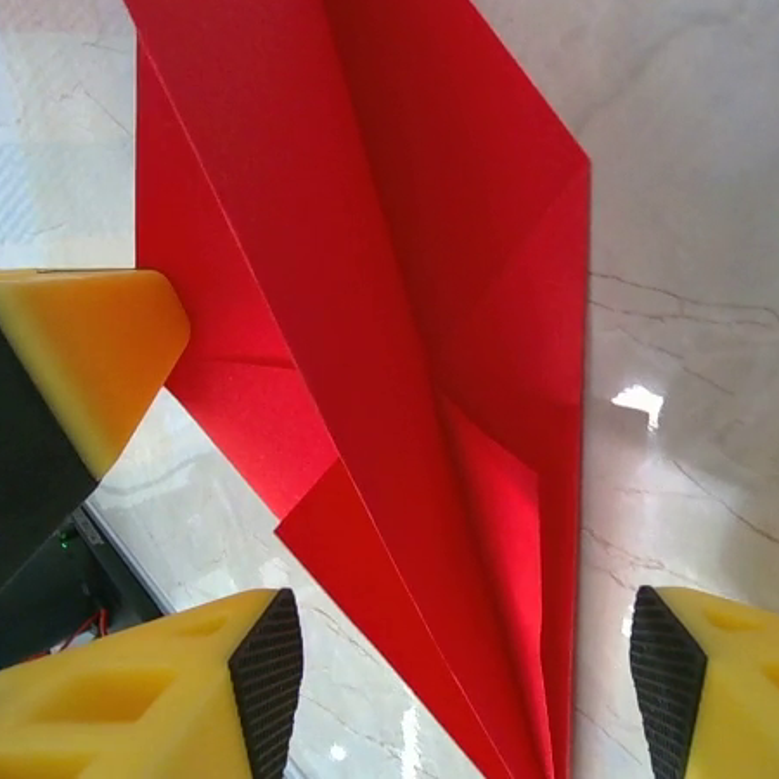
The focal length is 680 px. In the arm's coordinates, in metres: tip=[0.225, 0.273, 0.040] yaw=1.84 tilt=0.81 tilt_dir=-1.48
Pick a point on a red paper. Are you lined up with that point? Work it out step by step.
Red paper: at (364, 191)
Going straight down, the gripper lands at: (600, 532)
Offset right in the image ~ -0.045 m
Offset up in the image ~ 0.054 m
Image right, in the arm's axes = (cos(yaw), sin(yaw)) = (cos(1.84), sin(1.84)) = (-0.266, 0.964)
Image up, in the arm's axes = (-sin(yaw), cos(yaw)) = (-0.964, -0.266)
Move = offset right * image right + offset up * image up = -0.045 * (-0.266, 0.964) + 0.054 * (-0.964, -0.266) = (-0.040, -0.058) m
New position = tip + move = (0.225, 0.273) + (-0.040, -0.058) = (0.185, 0.215) m
Distance to move = sqrt((-0.040)**2 + (-0.058)**2) = 0.070 m
Lined up (within 0.02 m)? 0.070 >= 0.02, so no
